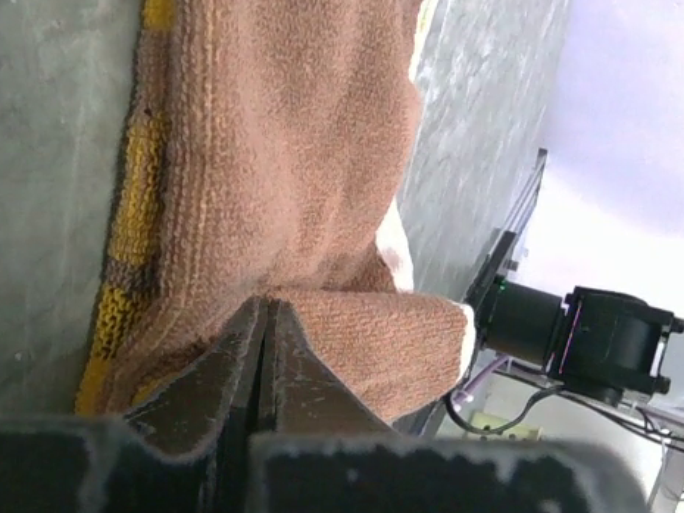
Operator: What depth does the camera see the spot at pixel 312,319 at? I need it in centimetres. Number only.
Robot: 15.6
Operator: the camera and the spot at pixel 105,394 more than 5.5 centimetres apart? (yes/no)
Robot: Yes.
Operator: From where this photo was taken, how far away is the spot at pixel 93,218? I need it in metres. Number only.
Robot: 0.108
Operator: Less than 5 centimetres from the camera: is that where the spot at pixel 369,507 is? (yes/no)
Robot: Yes.
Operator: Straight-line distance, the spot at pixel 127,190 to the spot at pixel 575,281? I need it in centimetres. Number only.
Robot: 81.5
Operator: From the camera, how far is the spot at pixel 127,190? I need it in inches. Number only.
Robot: 4.4
